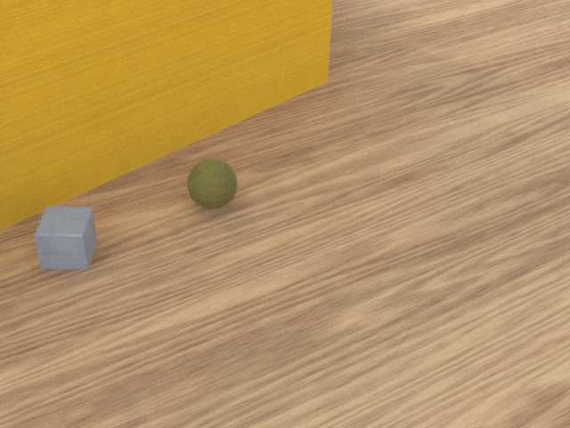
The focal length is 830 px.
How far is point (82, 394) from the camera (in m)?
0.511
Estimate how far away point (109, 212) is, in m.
0.656
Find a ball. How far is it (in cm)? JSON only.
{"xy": [212, 184], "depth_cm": 63.6}
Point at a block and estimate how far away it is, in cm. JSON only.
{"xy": [66, 238], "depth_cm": 58.2}
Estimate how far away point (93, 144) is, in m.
0.660
